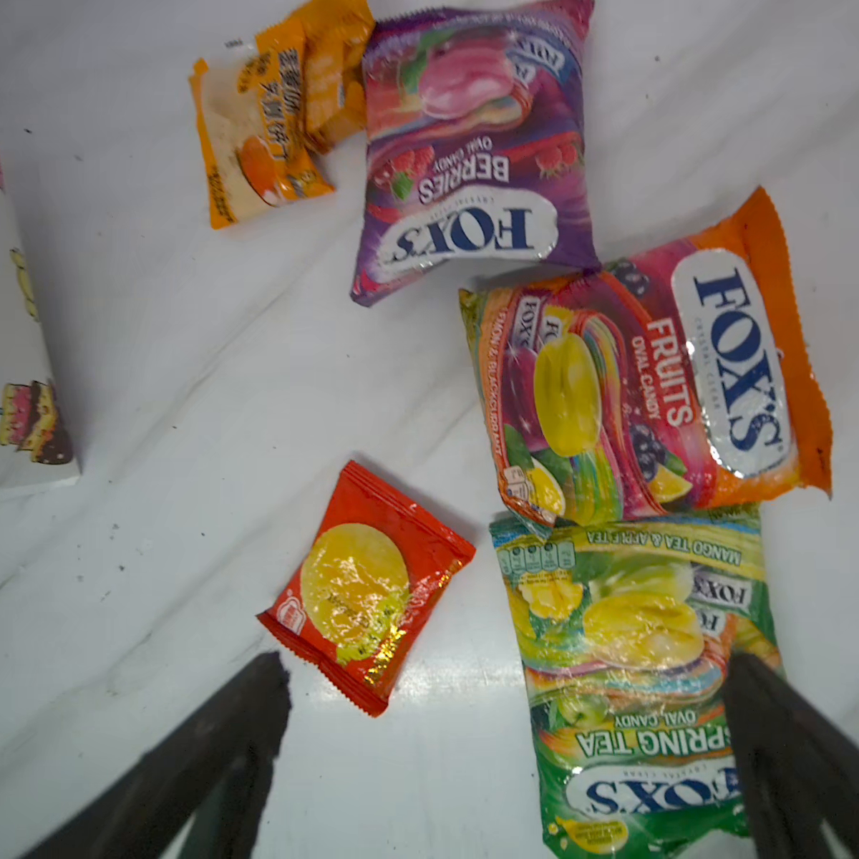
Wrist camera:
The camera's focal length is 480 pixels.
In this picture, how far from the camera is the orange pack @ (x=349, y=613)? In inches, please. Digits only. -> 10.1
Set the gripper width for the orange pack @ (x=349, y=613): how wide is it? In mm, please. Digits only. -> 71
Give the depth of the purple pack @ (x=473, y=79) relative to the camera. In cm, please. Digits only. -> 23.9
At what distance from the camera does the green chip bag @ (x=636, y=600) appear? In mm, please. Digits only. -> 223
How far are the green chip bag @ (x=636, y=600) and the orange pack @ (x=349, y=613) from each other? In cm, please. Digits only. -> 14.8
